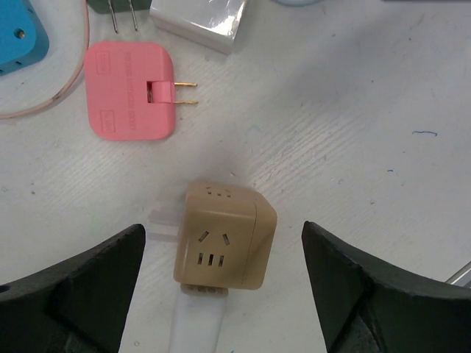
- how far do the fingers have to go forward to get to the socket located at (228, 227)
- Roughly 11 millimetres.
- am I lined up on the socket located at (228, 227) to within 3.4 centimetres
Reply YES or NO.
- YES
